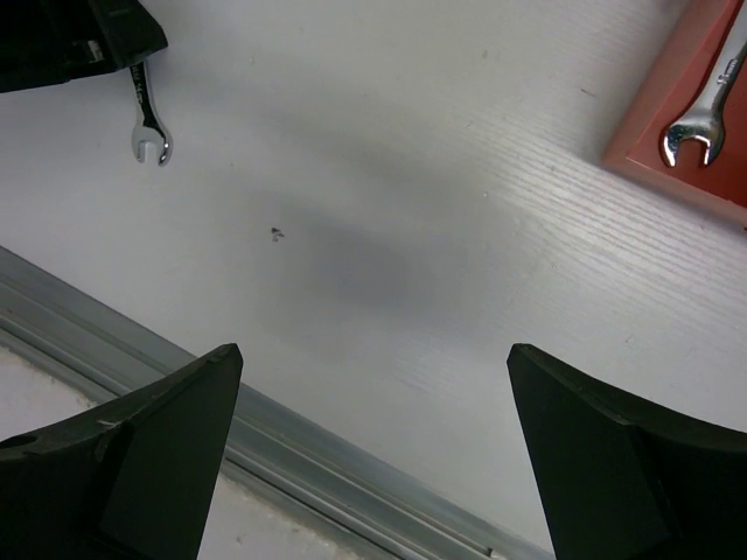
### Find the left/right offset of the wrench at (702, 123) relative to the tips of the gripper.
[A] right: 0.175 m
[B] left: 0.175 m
[A]

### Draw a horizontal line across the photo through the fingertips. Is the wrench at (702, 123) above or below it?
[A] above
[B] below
[A]

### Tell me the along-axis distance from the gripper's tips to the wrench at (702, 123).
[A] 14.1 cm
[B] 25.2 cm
[A]

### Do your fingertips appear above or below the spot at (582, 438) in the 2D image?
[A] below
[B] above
[B]

